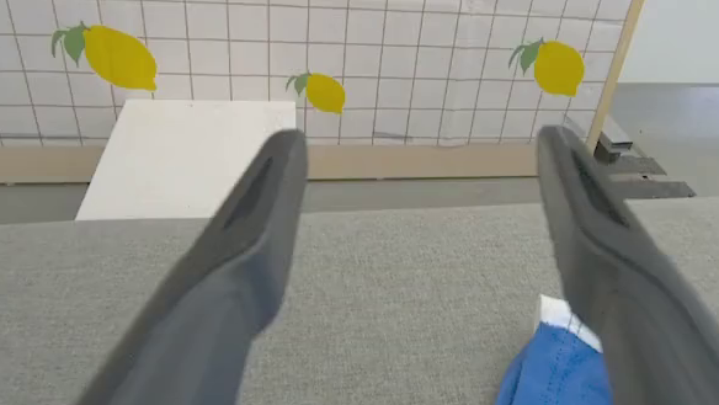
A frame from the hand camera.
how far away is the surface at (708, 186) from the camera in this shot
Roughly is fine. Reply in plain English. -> The surface at (708, 186) lies at roughly 100 cm from the camera.
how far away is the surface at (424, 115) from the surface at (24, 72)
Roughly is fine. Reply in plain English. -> In the real scene, the surface at (24, 72) and the surface at (424, 115) are separated by 52 cm, point to point.
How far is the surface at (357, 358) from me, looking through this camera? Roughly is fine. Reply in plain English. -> The camera is separated from the surface at (357, 358) by 26 cm.
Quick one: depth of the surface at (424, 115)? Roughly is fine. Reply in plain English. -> The distance between the camera and the surface at (424, 115) comes out to 85 cm.
